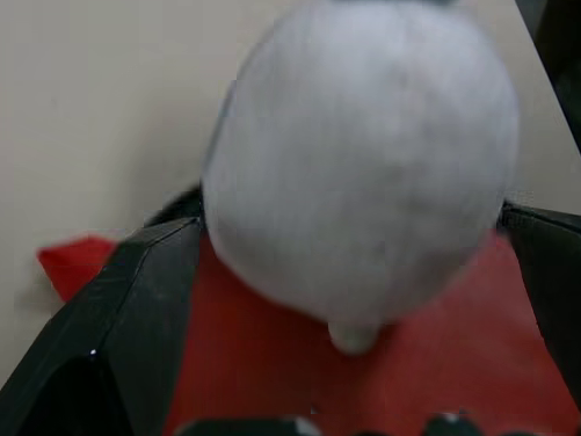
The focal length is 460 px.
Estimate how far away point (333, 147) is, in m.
0.09
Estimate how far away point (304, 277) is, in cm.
9.6
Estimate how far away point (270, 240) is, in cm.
9.4
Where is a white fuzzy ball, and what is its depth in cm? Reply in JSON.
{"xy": [362, 161], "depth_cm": 8.5}
